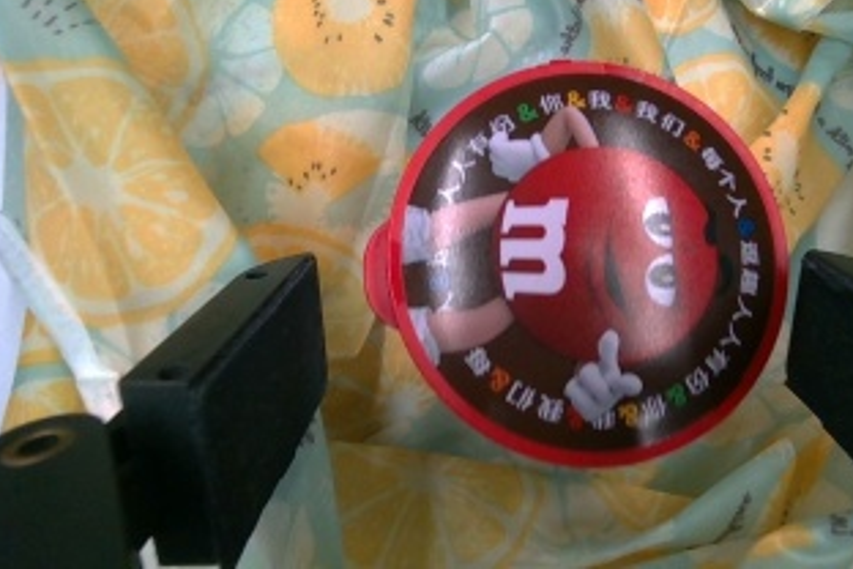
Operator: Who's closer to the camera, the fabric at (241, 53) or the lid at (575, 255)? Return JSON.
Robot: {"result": "lid"}
